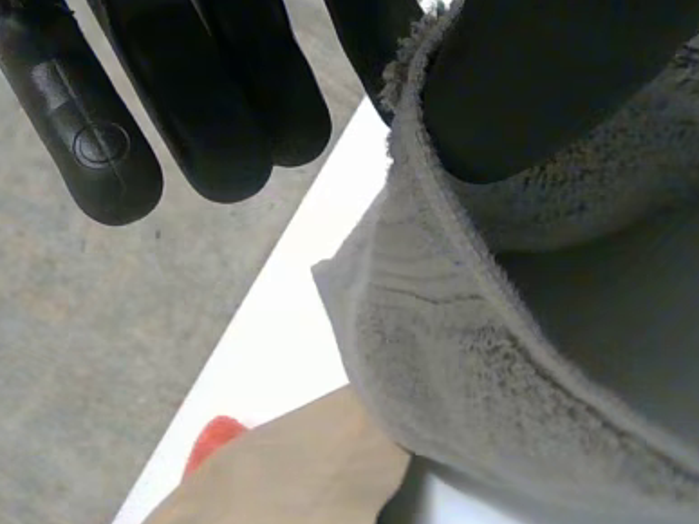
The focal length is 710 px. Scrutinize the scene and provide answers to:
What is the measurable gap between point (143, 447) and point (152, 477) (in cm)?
4.8

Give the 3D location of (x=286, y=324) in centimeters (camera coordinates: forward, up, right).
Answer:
(53.4, -4.6, -4.8)

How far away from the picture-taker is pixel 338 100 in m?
0.68

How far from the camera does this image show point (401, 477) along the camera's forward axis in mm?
284

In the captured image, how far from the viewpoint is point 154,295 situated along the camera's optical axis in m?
0.65

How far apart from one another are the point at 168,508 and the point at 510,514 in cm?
21.3

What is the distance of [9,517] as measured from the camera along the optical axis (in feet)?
2.06

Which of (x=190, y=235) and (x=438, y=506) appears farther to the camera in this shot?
(x=190, y=235)

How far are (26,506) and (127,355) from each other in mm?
159

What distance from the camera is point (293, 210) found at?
681 millimetres

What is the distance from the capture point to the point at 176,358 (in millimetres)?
660

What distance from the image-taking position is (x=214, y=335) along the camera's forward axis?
0.67 metres

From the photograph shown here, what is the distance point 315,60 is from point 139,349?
0.32 m

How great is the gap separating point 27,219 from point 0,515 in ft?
0.87

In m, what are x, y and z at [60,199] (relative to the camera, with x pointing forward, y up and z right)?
(0.604, 0.055, -0.254)

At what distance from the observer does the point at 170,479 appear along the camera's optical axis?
22.82 inches

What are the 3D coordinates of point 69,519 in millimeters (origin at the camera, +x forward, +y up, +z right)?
(647, -233, -255)

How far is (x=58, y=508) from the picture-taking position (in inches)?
25.25

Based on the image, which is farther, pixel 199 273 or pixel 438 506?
pixel 199 273

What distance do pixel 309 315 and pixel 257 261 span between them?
0.613ft
